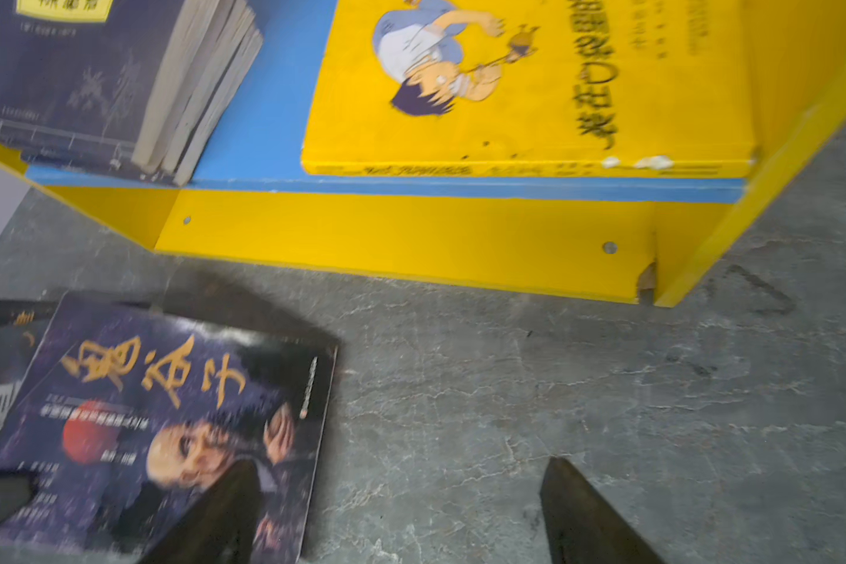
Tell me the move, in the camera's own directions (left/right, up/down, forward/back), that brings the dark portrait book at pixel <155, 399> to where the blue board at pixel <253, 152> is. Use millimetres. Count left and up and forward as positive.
[-89, +165, -40]
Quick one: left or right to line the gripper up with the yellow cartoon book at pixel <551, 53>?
right
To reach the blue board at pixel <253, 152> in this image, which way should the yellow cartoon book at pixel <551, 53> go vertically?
down
